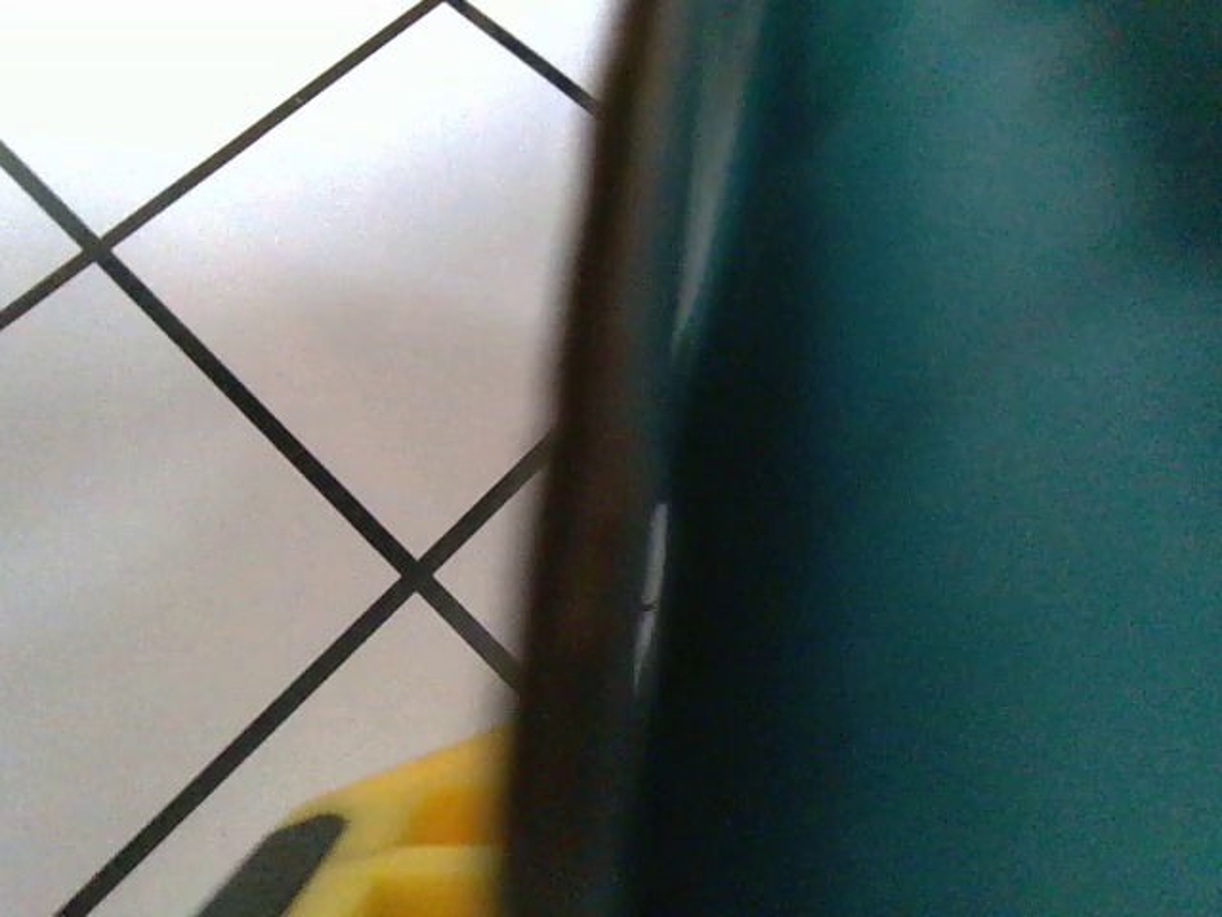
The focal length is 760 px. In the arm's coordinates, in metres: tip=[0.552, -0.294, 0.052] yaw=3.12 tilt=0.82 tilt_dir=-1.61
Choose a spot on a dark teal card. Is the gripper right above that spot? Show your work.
Dark teal card: at (955, 459)
Where the gripper would land: (613, 739)
Gap right in the image: about 0.068 m
Gap up in the image: about 0.051 m
Image right, in the arm's axes = (cos(yaw), sin(yaw)) = (cos(3.12), sin(3.12)) = (-1.000, 0.022)
Image up, in the arm's axes = (-sin(yaw), cos(yaw)) = (-0.022, -1.000)
Move = gap right * image right + gap up * image up = 0.068 * (-1.000, 0.022) + 0.051 * (-0.022, -1.000) = (-0.069, -0.050) m
Goal = tip + move = (0.552, -0.294) + (-0.069, -0.050) = (0.483, -0.344) m
Length of the move = sqrt((-0.069)^2 + (-0.050)^2) = 0.085 m
Lined up (within 0.02 m)? 0.085 >= 0.02, so no
